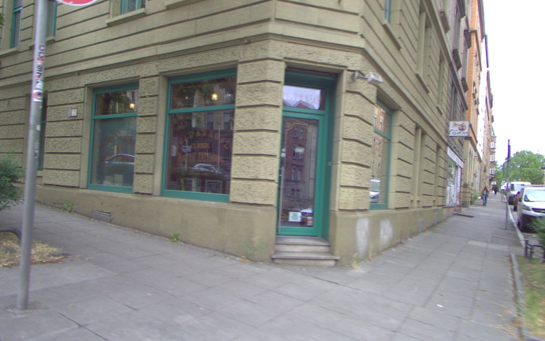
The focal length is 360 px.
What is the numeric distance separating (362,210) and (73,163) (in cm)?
666

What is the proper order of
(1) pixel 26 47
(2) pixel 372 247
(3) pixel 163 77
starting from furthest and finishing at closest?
(1) pixel 26 47, (3) pixel 163 77, (2) pixel 372 247

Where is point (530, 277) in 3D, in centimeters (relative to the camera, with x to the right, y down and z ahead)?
(448, 178, 611)

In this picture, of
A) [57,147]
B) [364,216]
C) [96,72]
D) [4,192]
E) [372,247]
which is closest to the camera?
[4,192]

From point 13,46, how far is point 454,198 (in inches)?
786

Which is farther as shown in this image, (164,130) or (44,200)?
(44,200)

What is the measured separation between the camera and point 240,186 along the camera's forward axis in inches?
233

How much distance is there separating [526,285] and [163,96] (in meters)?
7.20

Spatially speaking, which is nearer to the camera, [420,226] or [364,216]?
[364,216]

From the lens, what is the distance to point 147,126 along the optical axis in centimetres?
725

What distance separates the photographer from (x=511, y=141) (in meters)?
15.2

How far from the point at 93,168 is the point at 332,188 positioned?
5823 mm

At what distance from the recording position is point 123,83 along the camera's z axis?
798 cm

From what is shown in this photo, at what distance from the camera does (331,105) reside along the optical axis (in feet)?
21.7

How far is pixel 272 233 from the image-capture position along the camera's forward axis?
18.6ft

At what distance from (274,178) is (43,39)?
3.49 metres

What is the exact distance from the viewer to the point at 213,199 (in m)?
6.46

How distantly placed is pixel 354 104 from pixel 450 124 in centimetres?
1226

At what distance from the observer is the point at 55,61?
9390 millimetres

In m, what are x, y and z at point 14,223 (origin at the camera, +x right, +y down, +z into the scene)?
(-4.73, 0.94, 6.72)

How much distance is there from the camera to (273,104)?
579 centimetres

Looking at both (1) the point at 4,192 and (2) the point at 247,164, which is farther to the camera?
(2) the point at 247,164

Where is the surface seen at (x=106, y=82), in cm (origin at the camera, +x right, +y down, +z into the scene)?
(-364, -184, 812)
